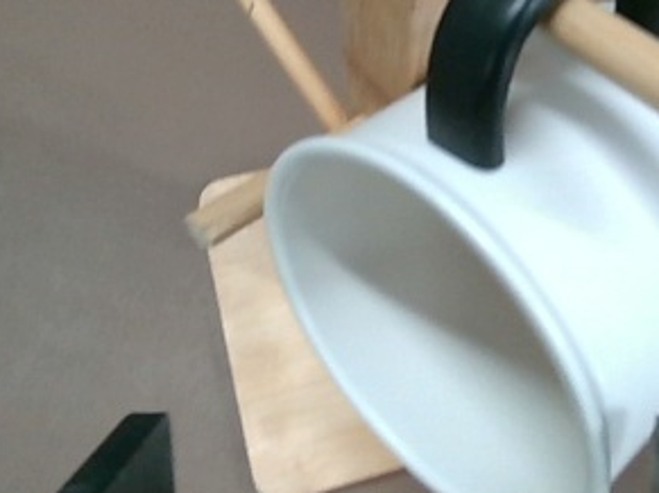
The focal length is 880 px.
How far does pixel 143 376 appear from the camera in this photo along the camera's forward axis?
1.461 ft

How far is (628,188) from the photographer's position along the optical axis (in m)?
0.154

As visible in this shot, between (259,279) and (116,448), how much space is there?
0.981ft

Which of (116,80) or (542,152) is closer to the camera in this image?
(542,152)

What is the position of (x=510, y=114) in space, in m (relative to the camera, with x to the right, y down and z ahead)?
(0.033, -0.024, 0.158)

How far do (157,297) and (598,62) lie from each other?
0.350 m

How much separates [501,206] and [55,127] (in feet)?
1.262

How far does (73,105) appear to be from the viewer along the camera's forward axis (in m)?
0.490

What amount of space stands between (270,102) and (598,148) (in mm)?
345

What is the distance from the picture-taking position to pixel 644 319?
0.151 meters

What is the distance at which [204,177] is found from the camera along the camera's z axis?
47.4cm

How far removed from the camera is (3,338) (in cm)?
45.4

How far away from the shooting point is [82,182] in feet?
1.563

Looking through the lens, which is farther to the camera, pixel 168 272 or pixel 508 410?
pixel 168 272

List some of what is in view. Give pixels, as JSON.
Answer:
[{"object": "cup", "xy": [506, 310]}]

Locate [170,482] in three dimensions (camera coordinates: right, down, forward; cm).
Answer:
(-2.7, 4.1, 16.6)

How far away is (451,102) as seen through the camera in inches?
5.72

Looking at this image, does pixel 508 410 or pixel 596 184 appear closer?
pixel 596 184
